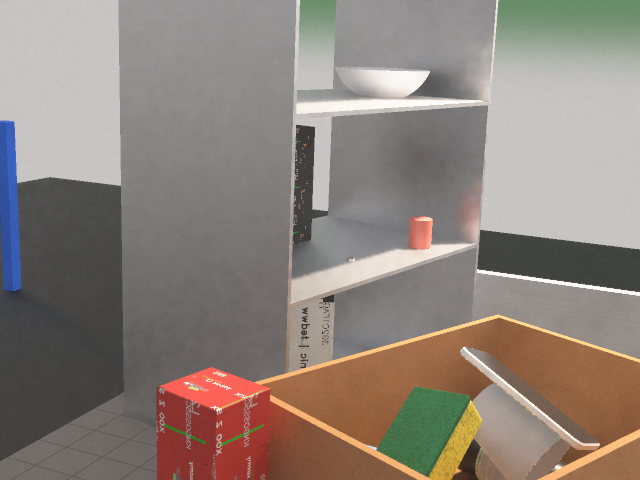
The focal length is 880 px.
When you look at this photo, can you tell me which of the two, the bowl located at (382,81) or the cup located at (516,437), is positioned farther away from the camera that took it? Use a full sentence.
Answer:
For the bowl located at (382,81) versus the cup located at (516,437), the deeper object is the bowl.
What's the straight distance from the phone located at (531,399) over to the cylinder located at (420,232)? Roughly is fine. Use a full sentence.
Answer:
A string stretched from the phone located at (531,399) to the cylinder located at (420,232) would measure 42cm.
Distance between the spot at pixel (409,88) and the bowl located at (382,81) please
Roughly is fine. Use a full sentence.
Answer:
The distance of the spot at pixel (409,88) from the bowl located at (382,81) is about 5cm.
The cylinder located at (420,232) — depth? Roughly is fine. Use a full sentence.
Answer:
The camera is separated from the cylinder located at (420,232) by 125cm.
